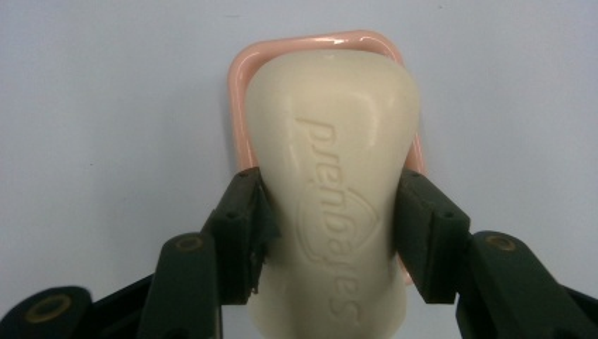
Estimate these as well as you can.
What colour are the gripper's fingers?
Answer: Black
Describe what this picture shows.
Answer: A black two-fingered gripper is around a cream bar of soap above a pink dish on a pale, plain surface.
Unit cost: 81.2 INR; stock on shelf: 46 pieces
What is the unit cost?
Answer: 81.2 INR
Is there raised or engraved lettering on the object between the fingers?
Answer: Yes, there is lettering moulded into its surface.
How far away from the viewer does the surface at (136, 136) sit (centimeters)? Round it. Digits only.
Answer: 17
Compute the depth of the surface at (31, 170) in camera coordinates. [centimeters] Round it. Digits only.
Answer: 16
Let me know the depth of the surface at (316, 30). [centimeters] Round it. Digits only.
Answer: 18
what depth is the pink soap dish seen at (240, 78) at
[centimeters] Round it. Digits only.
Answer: 14
